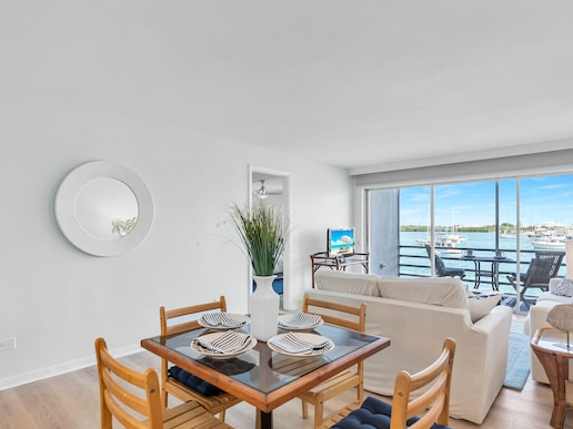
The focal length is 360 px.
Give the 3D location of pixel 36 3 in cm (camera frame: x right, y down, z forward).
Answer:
(-124, -105, 170)

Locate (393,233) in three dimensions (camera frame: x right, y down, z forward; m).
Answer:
(1.99, 0.36, 6.89)

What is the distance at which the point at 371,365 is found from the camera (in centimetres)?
273

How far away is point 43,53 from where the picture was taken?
2.20 metres

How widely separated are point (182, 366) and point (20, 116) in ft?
8.45

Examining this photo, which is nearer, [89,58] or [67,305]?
[89,58]

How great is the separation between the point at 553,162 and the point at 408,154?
5.95 feet

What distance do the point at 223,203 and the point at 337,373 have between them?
3.18 m

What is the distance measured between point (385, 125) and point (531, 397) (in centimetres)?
276

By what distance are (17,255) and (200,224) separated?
1837mm

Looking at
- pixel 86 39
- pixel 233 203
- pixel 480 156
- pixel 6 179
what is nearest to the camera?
pixel 86 39

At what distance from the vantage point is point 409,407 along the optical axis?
42.3 inches

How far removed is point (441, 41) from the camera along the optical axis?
2245 mm

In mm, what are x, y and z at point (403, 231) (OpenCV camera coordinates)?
(2135, 313, 6757)

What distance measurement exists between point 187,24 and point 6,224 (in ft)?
7.00

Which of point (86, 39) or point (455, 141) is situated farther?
point (455, 141)

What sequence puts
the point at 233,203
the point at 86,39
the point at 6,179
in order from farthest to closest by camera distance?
1. the point at 233,203
2. the point at 6,179
3. the point at 86,39

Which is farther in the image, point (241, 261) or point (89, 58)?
point (241, 261)

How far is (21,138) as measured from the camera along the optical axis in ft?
9.03

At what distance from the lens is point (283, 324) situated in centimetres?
192

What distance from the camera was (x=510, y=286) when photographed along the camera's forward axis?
18.5 ft

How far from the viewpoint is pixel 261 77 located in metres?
2.65

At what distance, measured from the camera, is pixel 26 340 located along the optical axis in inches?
108
